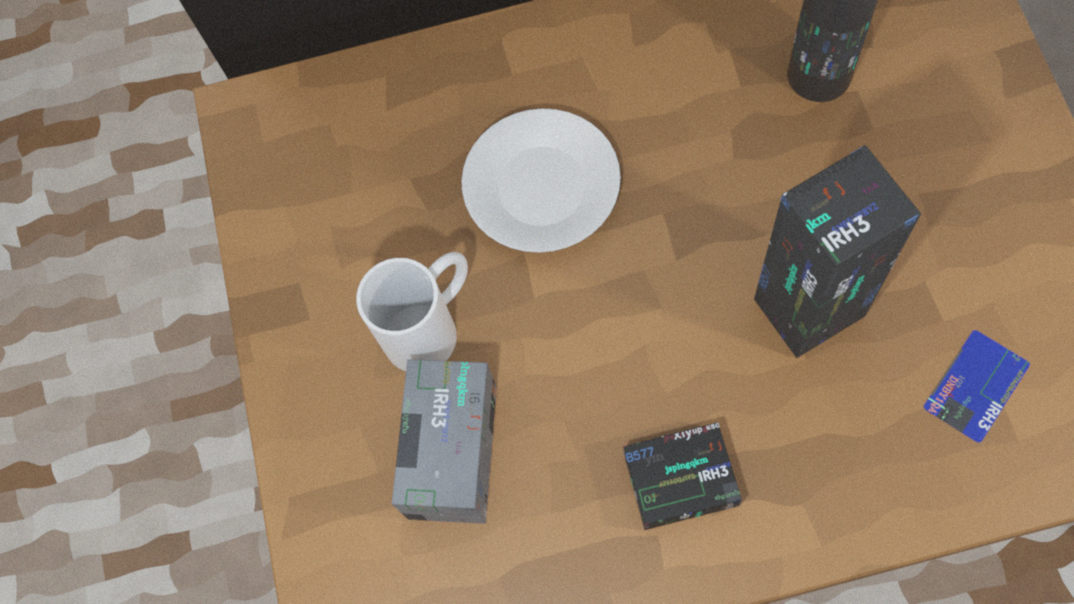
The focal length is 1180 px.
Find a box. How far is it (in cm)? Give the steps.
Location: (681, 476)
Endpoints: (633, 488), (730, 463)
Apparent size = √((730 − 633)² + (488 − 463)²) = 100 px
Real size ≈ 8.2 cm
Distance from the camera = focal length × real size / apparent size = 1180 × 8.2 / 100 = 96.8 cm
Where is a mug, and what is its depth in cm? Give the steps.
Location: (406, 304)
Endpoints: (409, 259), (420, 359)
Apparent size = √((420 − 409)² + (359 − 259)²) = 101 px
Real size ≈ 8.7 cm
Distance from the camera = focal length × real size / apparent size = 1180 × 8.7 / 101 = 101.6 cm
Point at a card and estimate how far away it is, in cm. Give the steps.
Location: (976, 385)
Endpoints: (951, 426), (1002, 345)
Apparent size = √((1002 − 951)² + (426 − 345)²) = 96 px
Real size ≈ 8.5 cm
Distance from the camera = focal length × real size / apparent size = 1180 × 8.5 / 96 = 104.5 cm
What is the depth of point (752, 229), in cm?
106.3
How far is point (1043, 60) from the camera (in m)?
1.10
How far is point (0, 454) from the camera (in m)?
1.80
